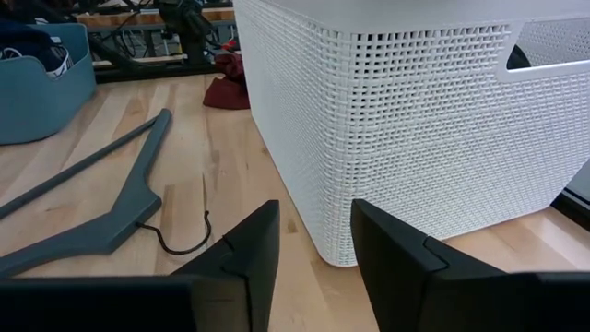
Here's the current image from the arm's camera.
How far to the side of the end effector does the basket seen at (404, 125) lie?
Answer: 0.054 m right
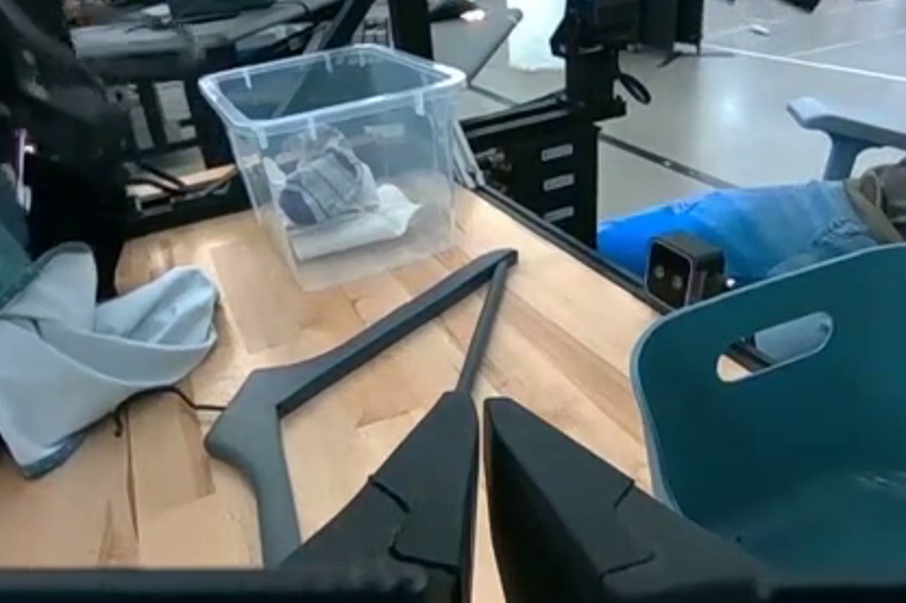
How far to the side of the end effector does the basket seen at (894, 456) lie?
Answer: 0.232 m right
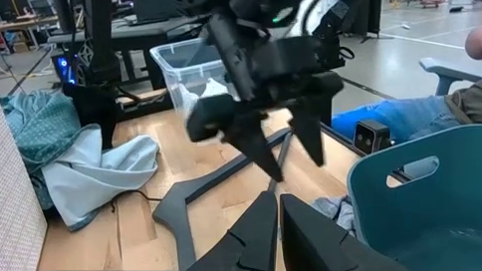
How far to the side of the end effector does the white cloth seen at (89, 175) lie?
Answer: 0.232 m left
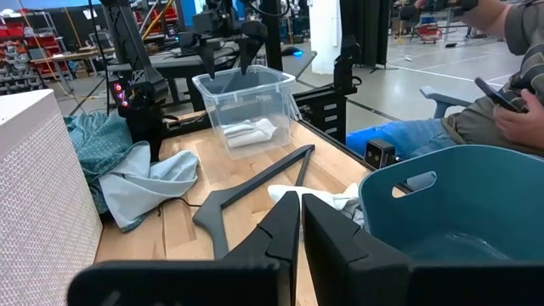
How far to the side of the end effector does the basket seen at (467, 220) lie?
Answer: 0.236 m right
